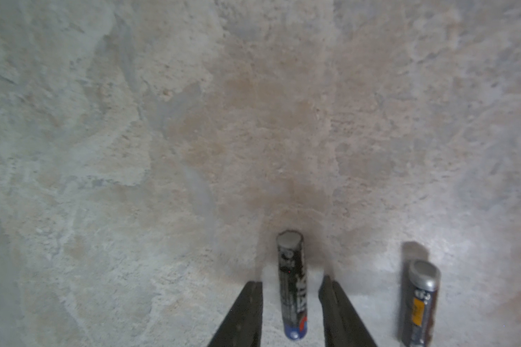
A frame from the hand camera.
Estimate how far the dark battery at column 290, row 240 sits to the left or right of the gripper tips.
Left: 0.002 metres.

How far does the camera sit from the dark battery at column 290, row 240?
0.085 metres.

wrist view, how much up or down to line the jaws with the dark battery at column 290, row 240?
Up: 0.023 metres.

